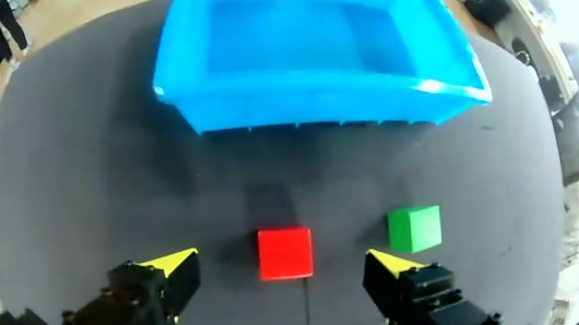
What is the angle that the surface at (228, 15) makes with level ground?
4°
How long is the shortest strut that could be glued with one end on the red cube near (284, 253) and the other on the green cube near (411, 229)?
6.6 cm
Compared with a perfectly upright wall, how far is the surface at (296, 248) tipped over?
88°
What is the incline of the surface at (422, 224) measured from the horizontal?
1°
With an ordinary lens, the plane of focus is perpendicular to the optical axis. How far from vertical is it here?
75°
